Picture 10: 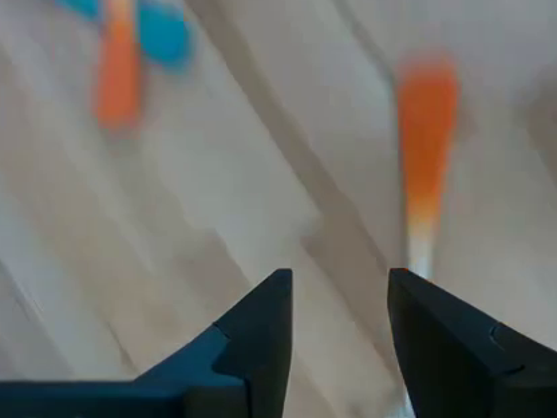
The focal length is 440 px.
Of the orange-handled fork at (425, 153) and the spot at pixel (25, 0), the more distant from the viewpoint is the spot at pixel (25, 0).
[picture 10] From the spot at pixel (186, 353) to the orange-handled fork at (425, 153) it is 10.0 centimetres.
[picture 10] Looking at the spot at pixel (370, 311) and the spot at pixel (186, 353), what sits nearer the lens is the spot at pixel (186, 353).
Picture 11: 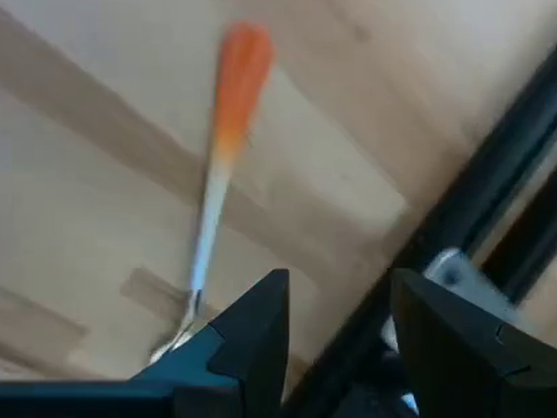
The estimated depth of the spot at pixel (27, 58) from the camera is 13.7 centimetres.
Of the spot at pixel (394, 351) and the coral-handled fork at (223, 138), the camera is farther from the spot at pixel (394, 351).
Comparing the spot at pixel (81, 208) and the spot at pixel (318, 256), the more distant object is the spot at pixel (318, 256).
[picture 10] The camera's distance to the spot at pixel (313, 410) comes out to 18.0 centimetres.
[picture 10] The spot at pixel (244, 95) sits 16.0 centimetres from the camera.
